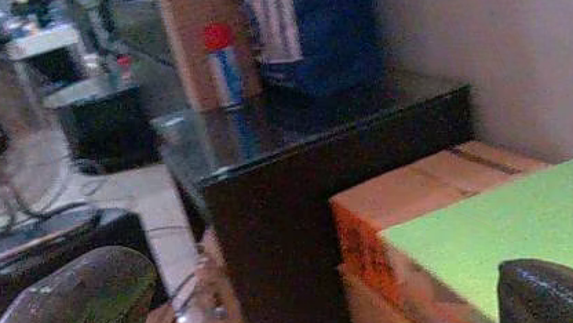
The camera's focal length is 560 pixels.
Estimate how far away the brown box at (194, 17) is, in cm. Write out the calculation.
Actual size ≈ 15.6 cm
Endpoints: (165, 26), (238, 4)
Apparent size = √((238 − 165)² + (26 − 4)²) = 76 px
Distance = focal length × actual size / apparent size = 560 × 15.6 / 76 = 114.9 cm
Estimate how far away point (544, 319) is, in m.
0.088
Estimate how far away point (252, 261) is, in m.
0.987
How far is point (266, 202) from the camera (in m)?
0.947
